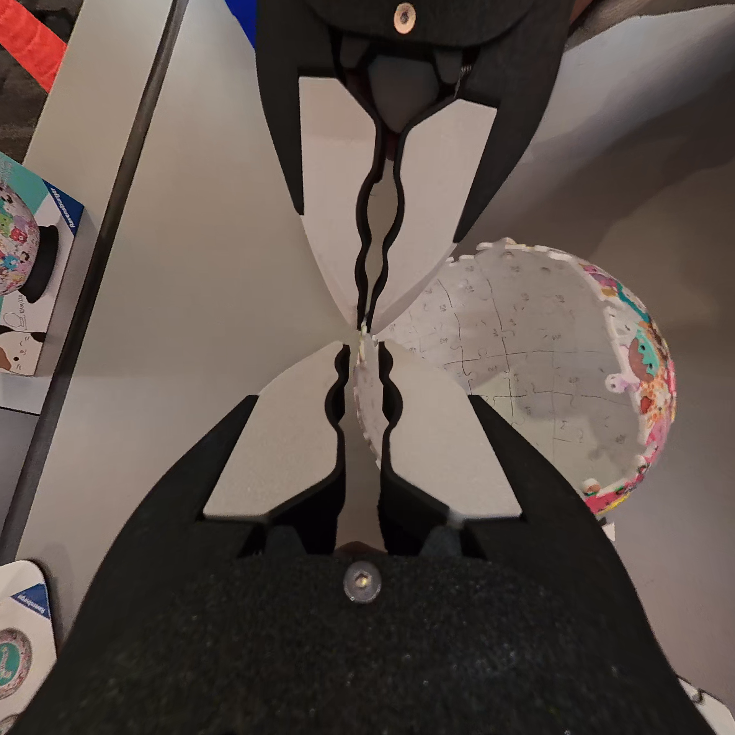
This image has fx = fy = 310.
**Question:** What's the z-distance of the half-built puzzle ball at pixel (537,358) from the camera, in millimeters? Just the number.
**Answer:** 137

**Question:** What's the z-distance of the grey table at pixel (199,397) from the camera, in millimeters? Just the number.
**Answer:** 262

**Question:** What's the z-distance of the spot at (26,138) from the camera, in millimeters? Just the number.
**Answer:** 1507

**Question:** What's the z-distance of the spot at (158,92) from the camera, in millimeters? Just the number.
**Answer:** 349

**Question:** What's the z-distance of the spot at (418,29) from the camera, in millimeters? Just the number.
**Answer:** 85

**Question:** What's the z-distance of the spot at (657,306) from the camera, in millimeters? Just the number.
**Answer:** 203

